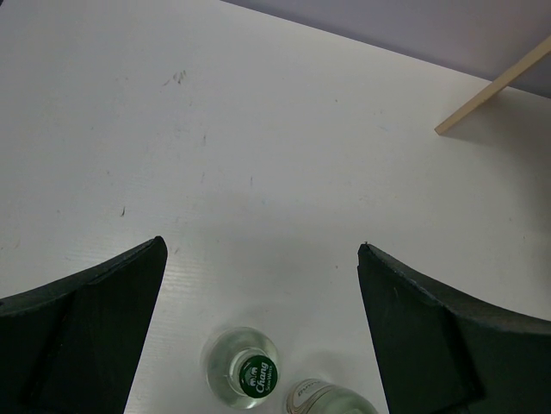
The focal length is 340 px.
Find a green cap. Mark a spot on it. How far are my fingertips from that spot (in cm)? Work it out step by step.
Where the fingertips would meet: pixel (260, 249), depth ≈ 14.9 cm
Green cap: pixel (259, 371), depth ≈ 22.8 cm
Ahead = object depth − fingertip depth = 22.8 − 14.9 = 7.9 cm
Right of the fingertips ≈ -0.4 cm
Down from the fingertips ≈ 9.2 cm
Distance = √(ahead² + right² + down²) = √(7.9² + (-0.4)² + 9.2²) = 12.1 cm
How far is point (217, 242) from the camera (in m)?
0.420
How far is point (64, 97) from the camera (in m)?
0.433
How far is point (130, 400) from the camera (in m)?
0.343
